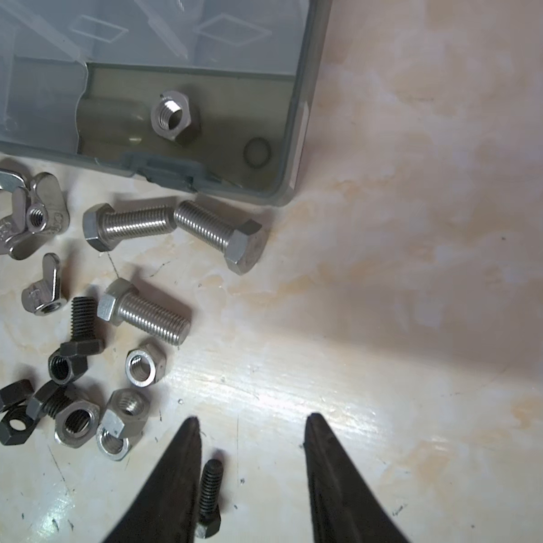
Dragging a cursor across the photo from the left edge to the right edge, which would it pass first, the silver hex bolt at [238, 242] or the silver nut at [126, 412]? the silver nut
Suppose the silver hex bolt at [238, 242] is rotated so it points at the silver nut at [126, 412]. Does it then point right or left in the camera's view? left
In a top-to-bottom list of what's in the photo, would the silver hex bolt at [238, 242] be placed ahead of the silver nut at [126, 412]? yes
